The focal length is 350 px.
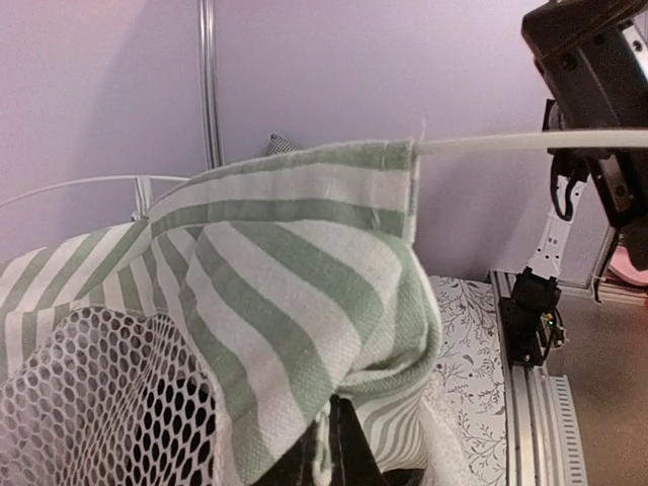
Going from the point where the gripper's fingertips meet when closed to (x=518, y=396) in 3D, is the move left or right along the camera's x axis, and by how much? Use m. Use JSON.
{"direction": "right", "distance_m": 0.321}

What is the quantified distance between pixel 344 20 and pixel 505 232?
61.0cm

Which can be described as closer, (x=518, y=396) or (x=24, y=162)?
(x=24, y=162)

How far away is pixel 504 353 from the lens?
546 millimetres

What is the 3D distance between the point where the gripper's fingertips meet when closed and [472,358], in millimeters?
547

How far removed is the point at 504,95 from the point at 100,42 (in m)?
0.801

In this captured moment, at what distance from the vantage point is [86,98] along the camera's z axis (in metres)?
0.478

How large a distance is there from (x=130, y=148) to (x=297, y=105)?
0.388 m

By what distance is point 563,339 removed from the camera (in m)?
0.552

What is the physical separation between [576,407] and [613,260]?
1.949 ft

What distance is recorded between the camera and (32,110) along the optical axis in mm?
381

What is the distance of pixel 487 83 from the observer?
616 mm

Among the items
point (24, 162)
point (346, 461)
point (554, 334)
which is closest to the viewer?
point (346, 461)

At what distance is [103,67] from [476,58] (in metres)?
0.730

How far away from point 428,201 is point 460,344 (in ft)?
1.128

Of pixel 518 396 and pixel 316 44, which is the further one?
pixel 316 44

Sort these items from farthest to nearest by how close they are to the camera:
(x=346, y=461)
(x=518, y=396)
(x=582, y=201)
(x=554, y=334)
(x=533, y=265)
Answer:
(x=582, y=201) → (x=554, y=334) → (x=533, y=265) → (x=518, y=396) → (x=346, y=461)

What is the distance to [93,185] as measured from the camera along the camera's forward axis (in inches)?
20.98

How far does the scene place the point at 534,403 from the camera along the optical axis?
43.7cm

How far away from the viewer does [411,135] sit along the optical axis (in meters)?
0.718

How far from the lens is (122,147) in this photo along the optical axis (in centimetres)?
58.5

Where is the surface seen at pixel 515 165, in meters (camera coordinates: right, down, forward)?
(0.432, -0.161, 0.672)

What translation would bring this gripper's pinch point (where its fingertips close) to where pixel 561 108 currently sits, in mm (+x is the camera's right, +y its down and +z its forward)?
(106, -109, 26)

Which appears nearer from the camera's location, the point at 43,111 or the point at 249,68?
the point at 43,111

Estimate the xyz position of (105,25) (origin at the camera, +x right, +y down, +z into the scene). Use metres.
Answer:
(-0.394, -0.389, 0.464)

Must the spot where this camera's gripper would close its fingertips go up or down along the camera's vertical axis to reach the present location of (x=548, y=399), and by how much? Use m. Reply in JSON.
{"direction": "down", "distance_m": 0.212}

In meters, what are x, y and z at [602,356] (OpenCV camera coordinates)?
(0.559, 0.235, 0.498)
